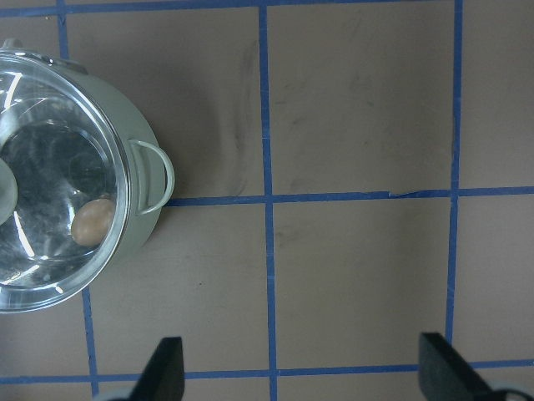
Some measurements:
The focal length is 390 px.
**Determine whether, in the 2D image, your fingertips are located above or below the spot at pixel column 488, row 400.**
above

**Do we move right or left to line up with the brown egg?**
left

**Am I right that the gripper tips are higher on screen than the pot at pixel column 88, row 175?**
no

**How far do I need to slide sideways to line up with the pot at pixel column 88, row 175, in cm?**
left by 22.3 cm

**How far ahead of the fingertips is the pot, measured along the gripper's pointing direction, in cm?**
approximately 29.6 cm

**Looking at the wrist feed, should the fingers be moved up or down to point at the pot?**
up

